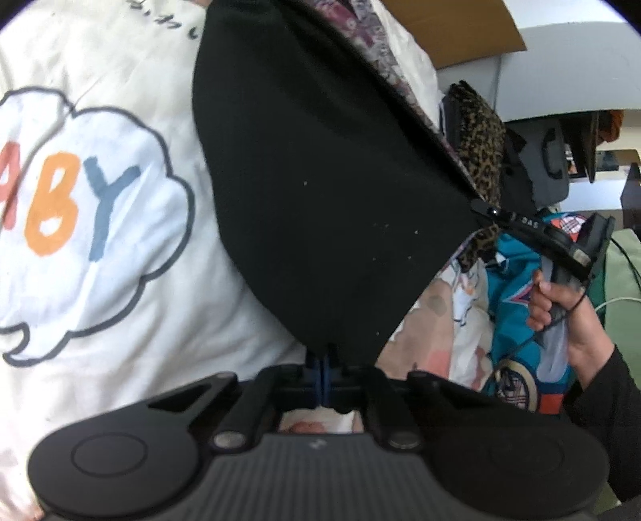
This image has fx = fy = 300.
How far is the black garment at <321, 192> to the spot at pixel <566, 252>?
30.8 cm.
How far is the spot at pixel <110, 348> to the spot at pixel <127, 305>?
2.1 cm.
How far is the spot at pixel <211, 410> to the spot at pixel <345, 245>?
14.2 cm.
